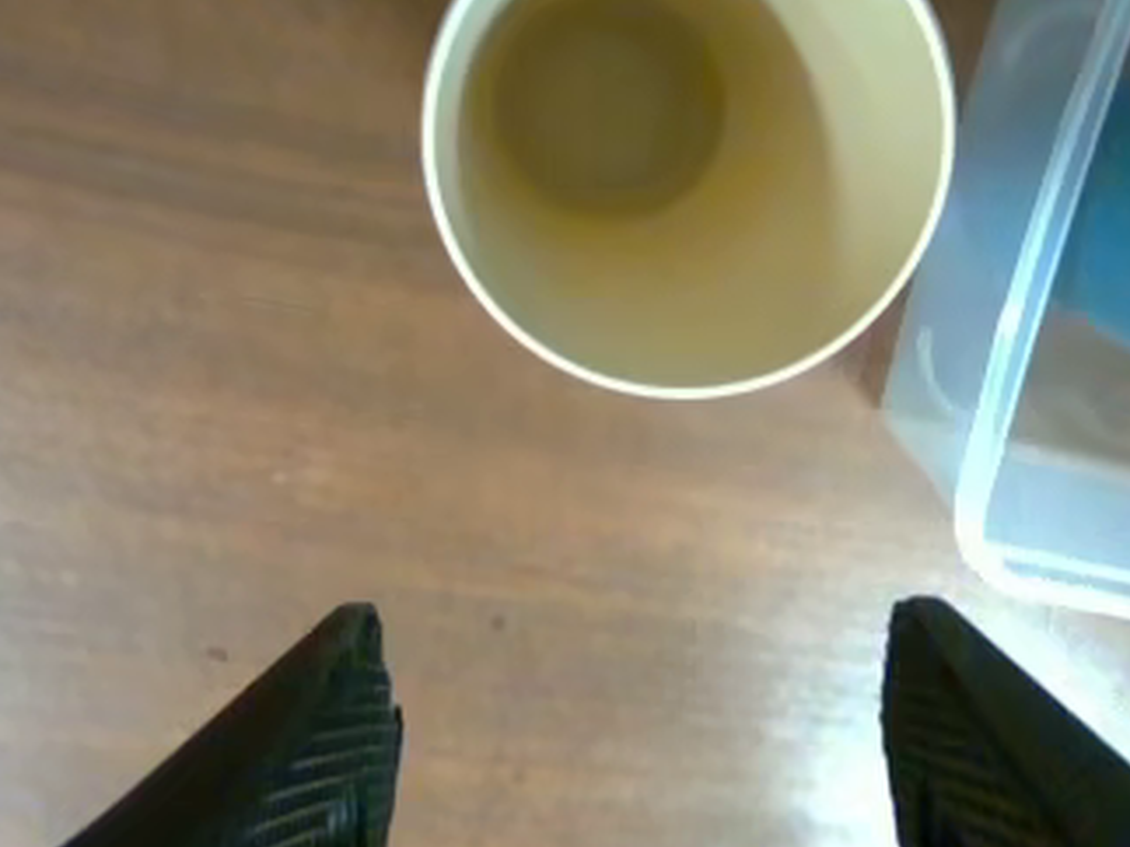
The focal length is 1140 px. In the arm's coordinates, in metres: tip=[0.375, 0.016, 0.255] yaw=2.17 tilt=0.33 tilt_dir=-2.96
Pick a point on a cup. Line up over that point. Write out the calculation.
Cup: pixel (690, 120)
Where the gripper would land: (564, 358)
Error right in the picture: about 0.050 m
Error up in the picture: about 0.035 m
Picture right, in the arm's axes = (cos(yaw), sin(yaw)) = (cos(2.17), sin(2.17)) = (-0.564, 0.826)
Picture up, in the arm's axes = (-sin(yaw), cos(yaw)) = (-0.826, -0.564)
Move = error right * picture right + error up * picture up = 0.050 * (-0.564, 0.826) + 0.035 * (-0.826, -0.564) = (-0.057, 0.022) m
Target = tip + move = (0.375, 0.016) + (-0.057, 0.022) = (0.318, 0.038) m
Length of the move = sqrt((-0.057)^2 + 0.022^2) = 0.061 m
Already lined up (within 0.02 m)? 0.061 >= 0.02, so no
